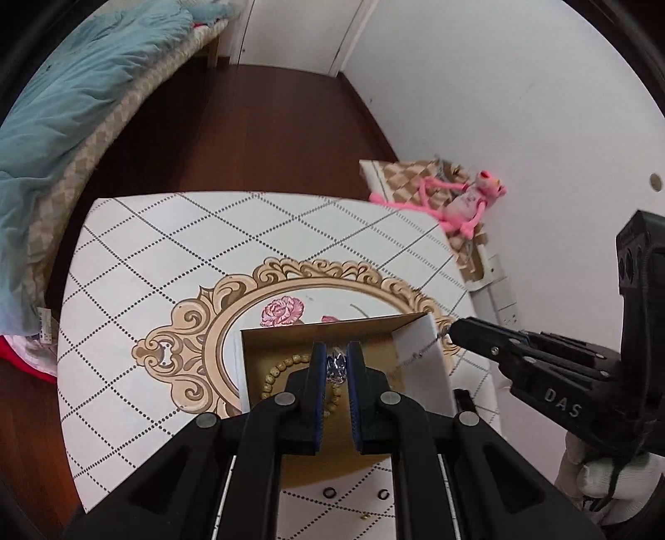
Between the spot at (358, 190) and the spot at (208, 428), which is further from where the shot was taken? The spot at (358, 190)
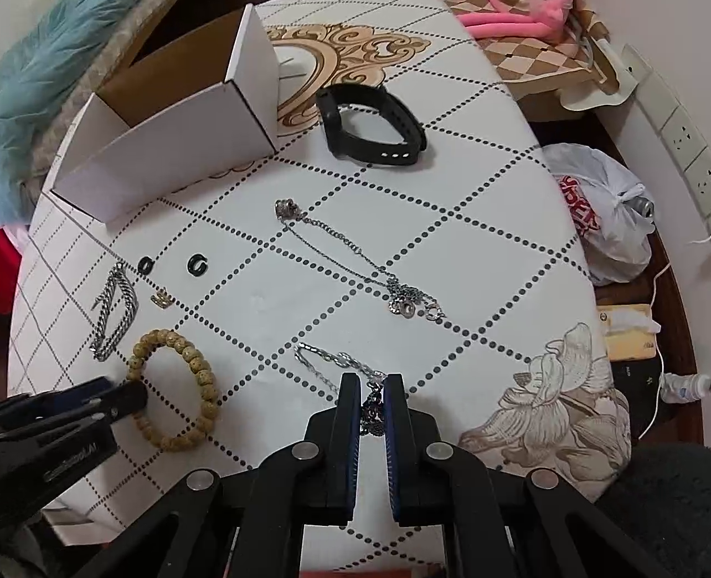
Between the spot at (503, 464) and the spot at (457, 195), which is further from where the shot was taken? The spot at (457, 195)
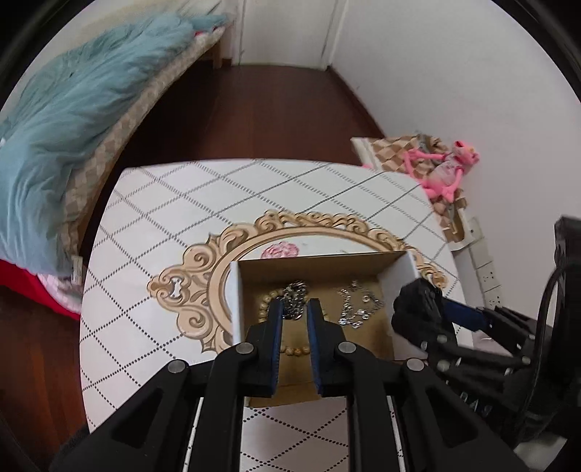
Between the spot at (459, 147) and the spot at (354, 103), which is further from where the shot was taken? The spot at (354, 103)
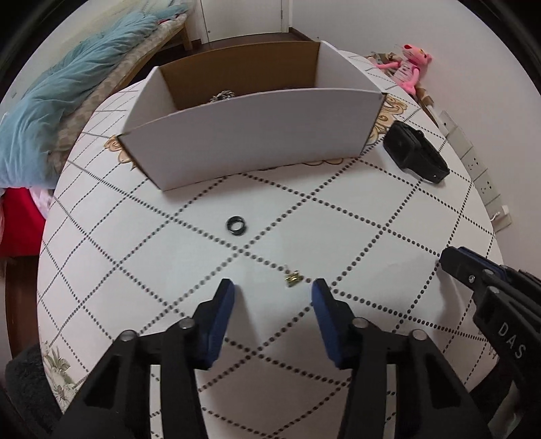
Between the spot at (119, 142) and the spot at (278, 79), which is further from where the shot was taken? The spot at (278, 79)
